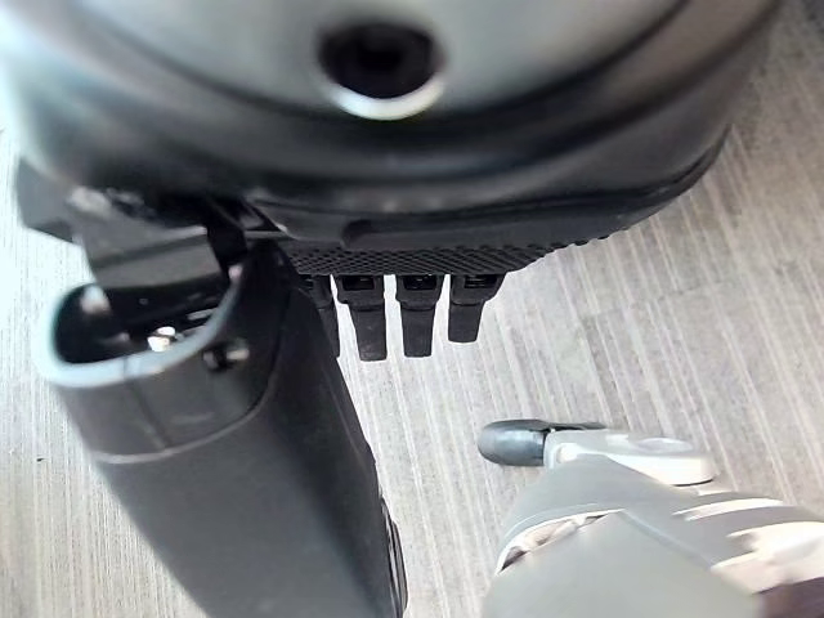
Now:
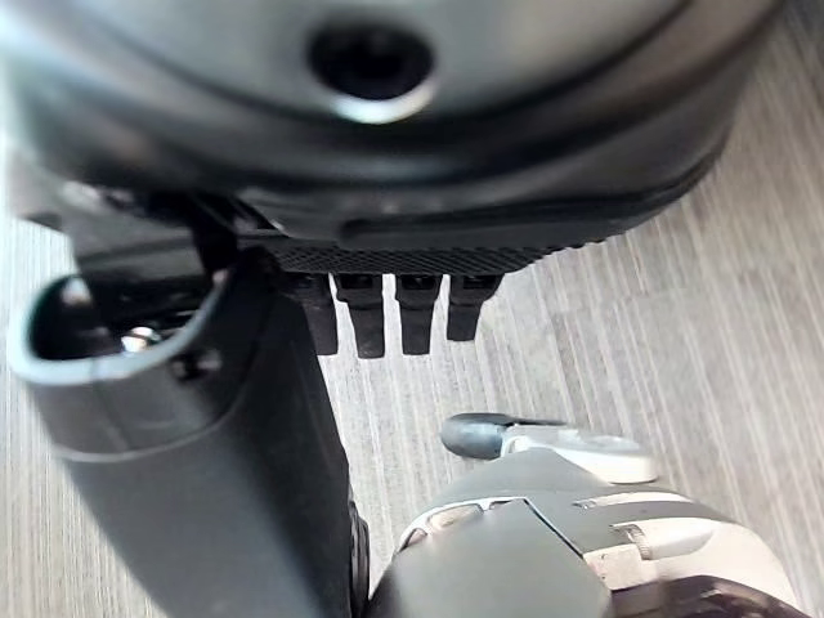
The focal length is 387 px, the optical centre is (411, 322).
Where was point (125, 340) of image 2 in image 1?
moved
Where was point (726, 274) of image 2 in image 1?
[762, 267]
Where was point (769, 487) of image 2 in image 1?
[820, 484]
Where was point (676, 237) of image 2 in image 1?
[708, 234]
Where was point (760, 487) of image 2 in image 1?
[811, 484]
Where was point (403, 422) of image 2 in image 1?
[439, 432]
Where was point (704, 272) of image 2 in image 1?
[739, 266]
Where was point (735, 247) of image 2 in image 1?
[770, 239]
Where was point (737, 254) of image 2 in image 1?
[772, 246]
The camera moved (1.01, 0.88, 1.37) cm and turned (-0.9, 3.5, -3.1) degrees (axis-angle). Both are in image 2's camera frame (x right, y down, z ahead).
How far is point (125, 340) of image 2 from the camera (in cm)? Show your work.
Same point in image 1: it moved, so can't triangulate
Depth ≈ 5.3 cm
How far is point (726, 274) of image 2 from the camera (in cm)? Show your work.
Same point in image 1: (762, 267)
Lens distortion: small
With the camera's turn undone = (762, 267) rotated by (0.9, -3.5, 3.1) degrees = (724, 281)
Shift in y = 281 − 274 = 7 px, too small to triangulate
Depth ≈ 56.1 cm
